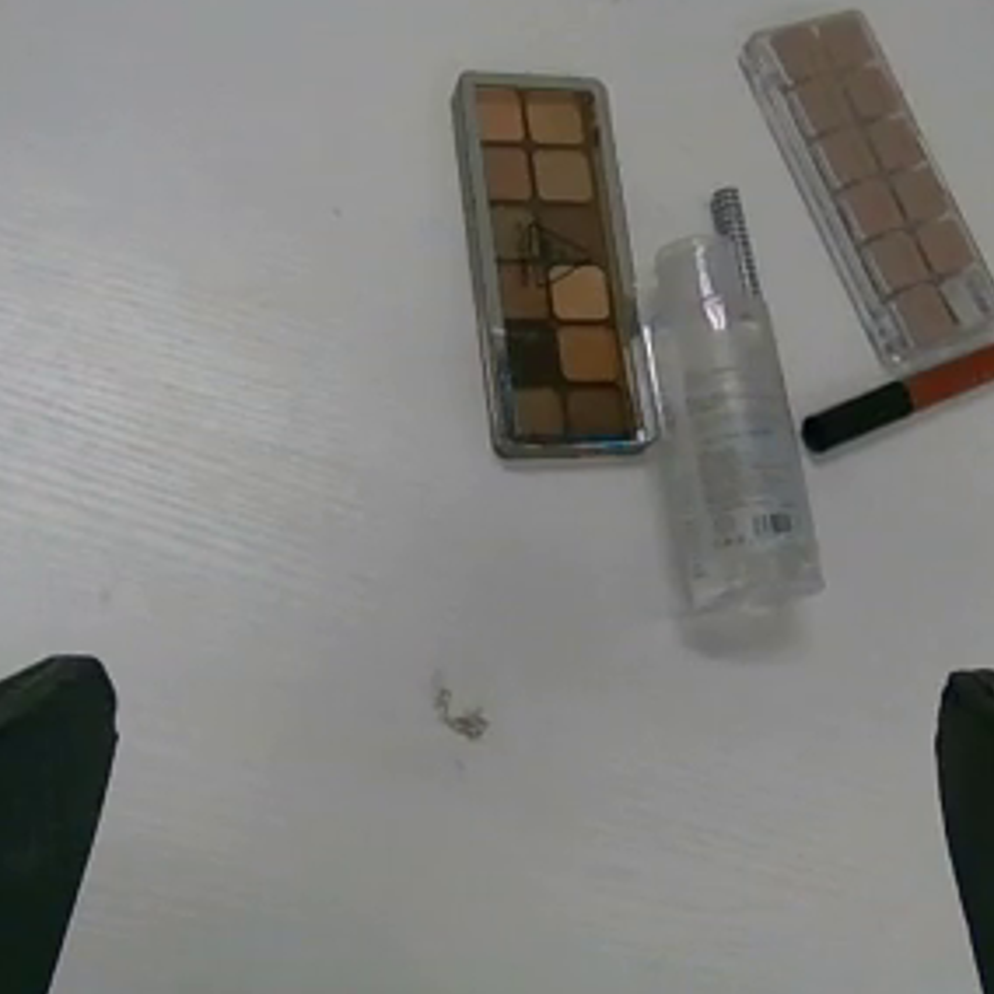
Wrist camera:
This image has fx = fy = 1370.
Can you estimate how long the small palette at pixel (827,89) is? approx. 5.1 inches
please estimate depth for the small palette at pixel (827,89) approx. 19.2 inches
